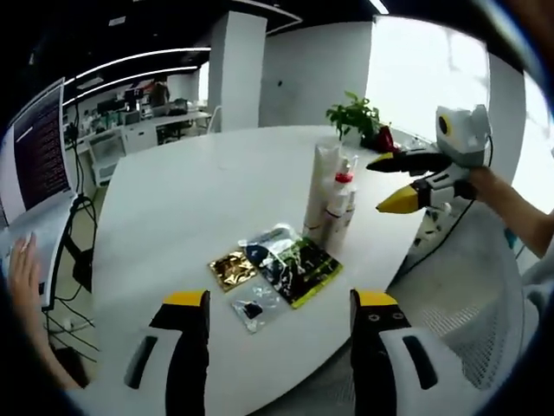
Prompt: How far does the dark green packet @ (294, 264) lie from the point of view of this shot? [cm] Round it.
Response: 30 cm

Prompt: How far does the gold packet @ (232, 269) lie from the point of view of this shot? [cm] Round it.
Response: 28 cm

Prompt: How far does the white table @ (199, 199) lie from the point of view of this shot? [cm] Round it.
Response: 44 cm

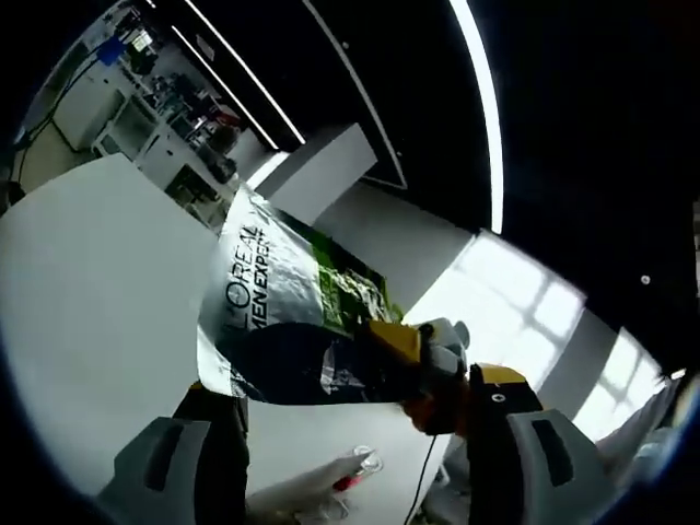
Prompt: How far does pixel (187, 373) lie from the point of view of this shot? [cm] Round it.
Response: 26 cm

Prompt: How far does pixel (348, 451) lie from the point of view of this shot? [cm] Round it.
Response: 39 cm

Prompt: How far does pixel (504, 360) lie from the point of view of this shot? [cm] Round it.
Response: 187 cm

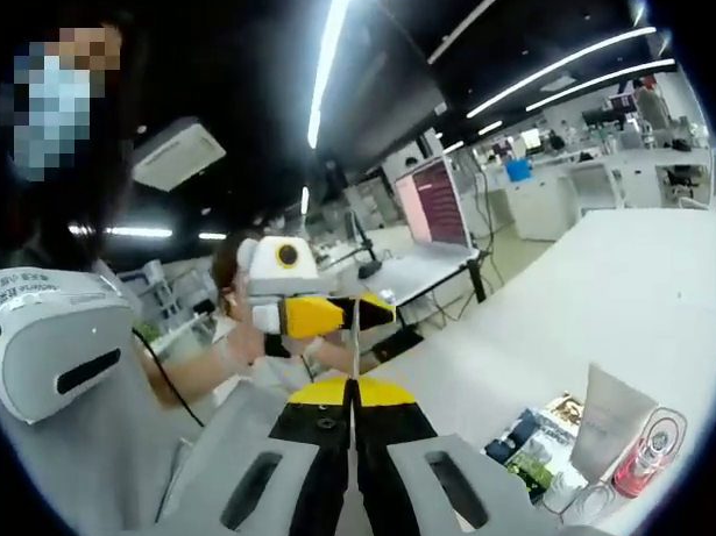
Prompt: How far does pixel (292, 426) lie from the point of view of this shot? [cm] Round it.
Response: 7 cm

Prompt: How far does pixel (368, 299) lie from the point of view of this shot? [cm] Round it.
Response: 18 cm

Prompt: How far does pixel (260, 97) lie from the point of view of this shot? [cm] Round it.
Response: 192 cm

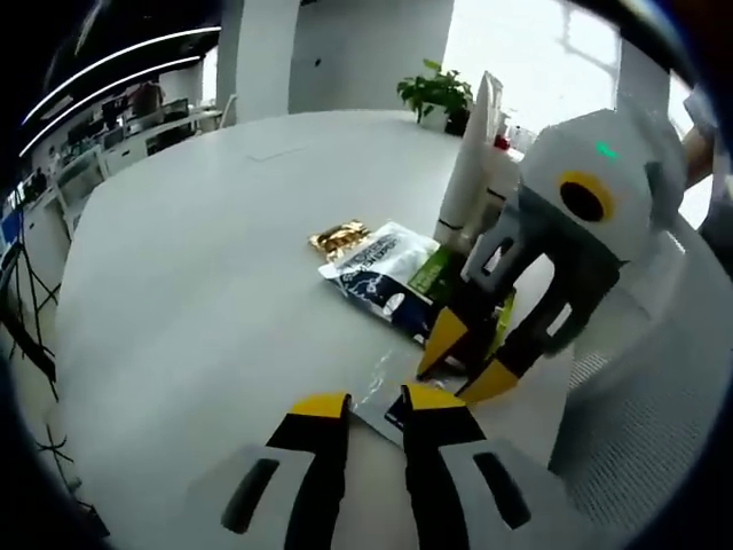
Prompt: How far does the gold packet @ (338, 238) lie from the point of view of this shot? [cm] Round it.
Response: 24 cm

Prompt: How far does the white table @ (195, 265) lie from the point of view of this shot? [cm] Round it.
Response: 19 cm

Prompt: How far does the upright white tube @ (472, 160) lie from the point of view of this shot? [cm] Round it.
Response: 18 cm

